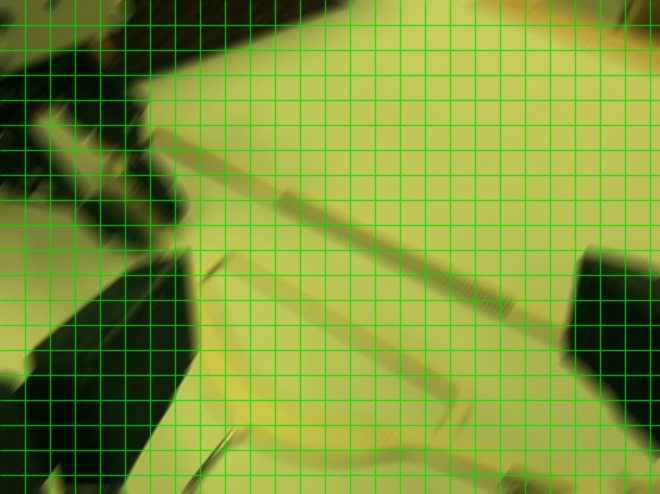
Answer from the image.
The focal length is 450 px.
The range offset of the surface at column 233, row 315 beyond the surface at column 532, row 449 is 5.1 cm.
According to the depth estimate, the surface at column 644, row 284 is 7.8 cm from the camera.
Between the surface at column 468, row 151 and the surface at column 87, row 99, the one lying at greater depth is the surface at column 468, row 151.
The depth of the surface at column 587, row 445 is 18.1 cm.
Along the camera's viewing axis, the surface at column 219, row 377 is 20.9 cm out.
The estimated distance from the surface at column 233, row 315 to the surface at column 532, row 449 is 15.0 cm.
